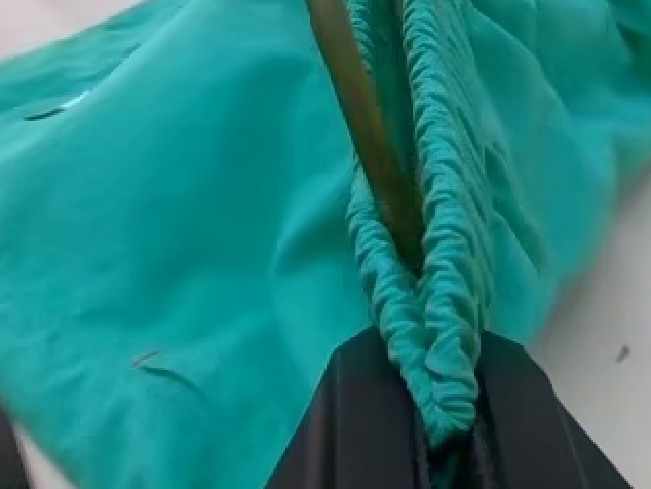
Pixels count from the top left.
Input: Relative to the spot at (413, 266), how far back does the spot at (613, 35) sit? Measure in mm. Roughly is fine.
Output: 158 mm
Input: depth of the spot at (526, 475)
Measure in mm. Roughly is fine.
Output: 66 mm
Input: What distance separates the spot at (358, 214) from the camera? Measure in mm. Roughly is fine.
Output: 92 mm
